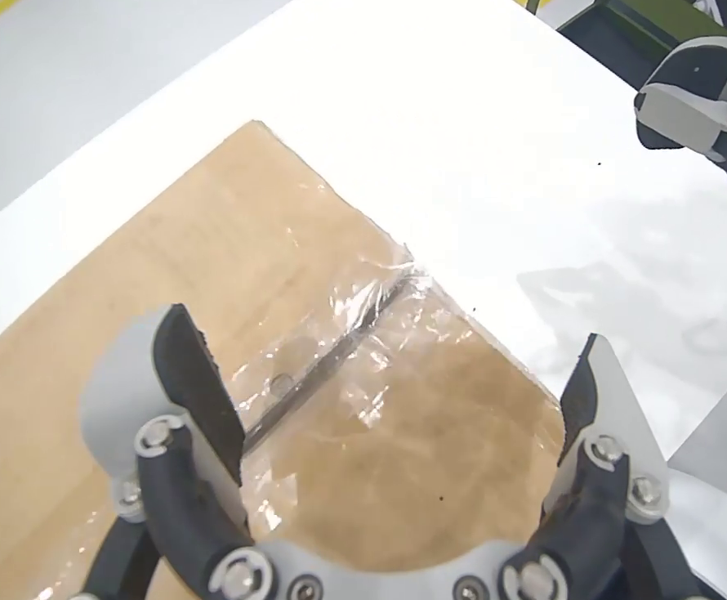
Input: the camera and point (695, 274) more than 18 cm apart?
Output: yes
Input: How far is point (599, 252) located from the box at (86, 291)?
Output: 37.6 cm
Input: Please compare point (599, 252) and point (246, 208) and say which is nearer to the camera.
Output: point (246, 208)
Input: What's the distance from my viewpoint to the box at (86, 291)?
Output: 18.9 cm
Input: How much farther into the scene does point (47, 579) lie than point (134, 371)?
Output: 6.4 cm
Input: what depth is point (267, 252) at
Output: 18.6 cm
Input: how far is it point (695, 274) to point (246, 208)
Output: 37.4 cm
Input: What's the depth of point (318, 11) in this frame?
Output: 45.6 cm
